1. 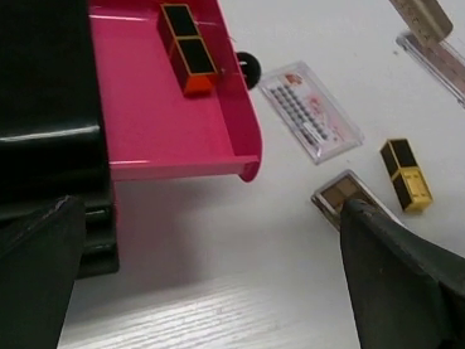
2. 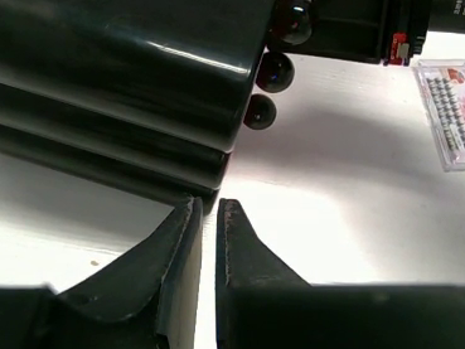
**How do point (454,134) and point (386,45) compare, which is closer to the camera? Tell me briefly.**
Pretty sure it's point (386,45).

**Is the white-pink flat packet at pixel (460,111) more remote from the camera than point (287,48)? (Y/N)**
Y

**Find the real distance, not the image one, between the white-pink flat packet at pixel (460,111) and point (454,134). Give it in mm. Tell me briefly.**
Around 29 millimeters.

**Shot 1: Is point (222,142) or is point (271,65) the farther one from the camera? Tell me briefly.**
Looks like point (271,65).

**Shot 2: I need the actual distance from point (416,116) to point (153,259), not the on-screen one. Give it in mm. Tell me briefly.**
432 millimeters or so.

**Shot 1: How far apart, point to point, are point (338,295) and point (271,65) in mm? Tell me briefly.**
Straight line: 268 millimeters.

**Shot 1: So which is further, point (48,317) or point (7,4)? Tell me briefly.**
I think point (7,4).

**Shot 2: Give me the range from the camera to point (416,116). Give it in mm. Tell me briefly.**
That's 475 millimeters.

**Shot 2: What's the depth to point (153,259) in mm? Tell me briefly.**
Estimated at 95 millimeters.

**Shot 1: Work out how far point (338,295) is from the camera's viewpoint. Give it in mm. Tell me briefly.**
It's about 435 millimeters away.

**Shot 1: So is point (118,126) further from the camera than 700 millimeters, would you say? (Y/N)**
N

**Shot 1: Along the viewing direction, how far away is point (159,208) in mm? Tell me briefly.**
450 millimeters.

